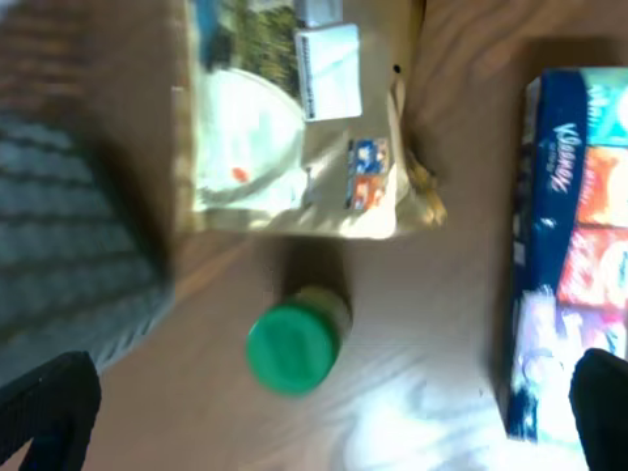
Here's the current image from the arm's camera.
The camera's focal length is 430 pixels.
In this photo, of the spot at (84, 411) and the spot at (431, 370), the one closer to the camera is the spot at (84, 411).
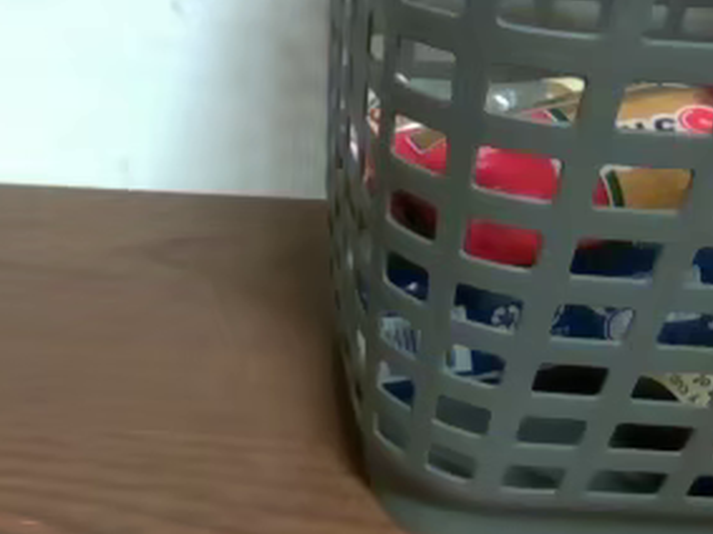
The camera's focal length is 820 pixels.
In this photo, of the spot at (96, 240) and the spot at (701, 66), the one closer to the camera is the spot at (701, 66).
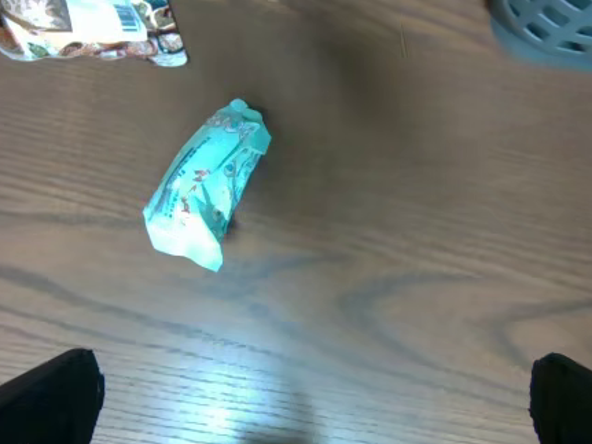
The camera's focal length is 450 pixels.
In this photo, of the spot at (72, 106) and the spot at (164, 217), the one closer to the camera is the spot at (164, 217).
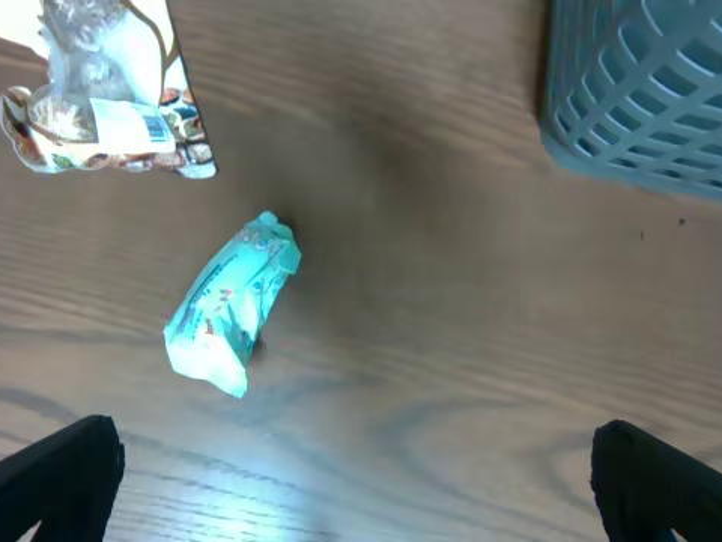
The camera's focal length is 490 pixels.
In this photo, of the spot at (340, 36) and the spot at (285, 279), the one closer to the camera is the spot at (285, 279).
